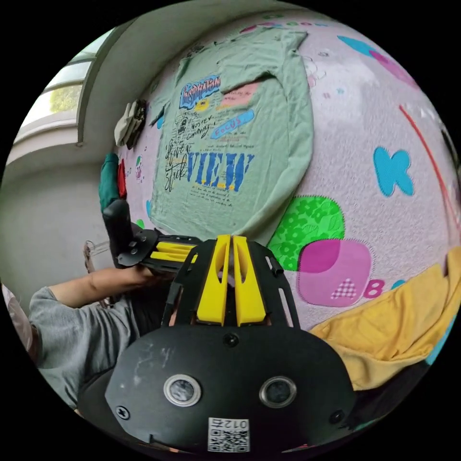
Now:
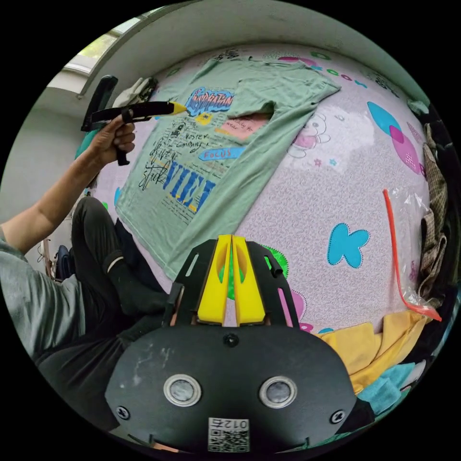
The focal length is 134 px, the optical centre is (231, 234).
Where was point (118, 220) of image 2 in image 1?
[155, 229]
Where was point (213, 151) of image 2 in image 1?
[222, 126]
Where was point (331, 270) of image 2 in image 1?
[389, 203]
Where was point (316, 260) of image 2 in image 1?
[369, 194]
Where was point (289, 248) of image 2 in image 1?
[337, 190]
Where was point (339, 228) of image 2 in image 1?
[379, 152]
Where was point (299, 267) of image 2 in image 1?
[355, 208]
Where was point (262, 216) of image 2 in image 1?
[295, 164]
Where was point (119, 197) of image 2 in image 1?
[150, 208]
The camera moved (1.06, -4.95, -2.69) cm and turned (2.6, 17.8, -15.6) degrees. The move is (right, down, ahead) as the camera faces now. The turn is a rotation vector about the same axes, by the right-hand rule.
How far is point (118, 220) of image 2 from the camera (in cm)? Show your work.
Match in image 1: (155, 229)
Lens distortion: too large to triangulate
Depth by eye ≈ 42.6 cm
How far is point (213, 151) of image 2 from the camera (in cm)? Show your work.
Match in image 1: (222, 126)
Lens distortion: too large to triangulate
Depth by eye ≈ 28.7 cm
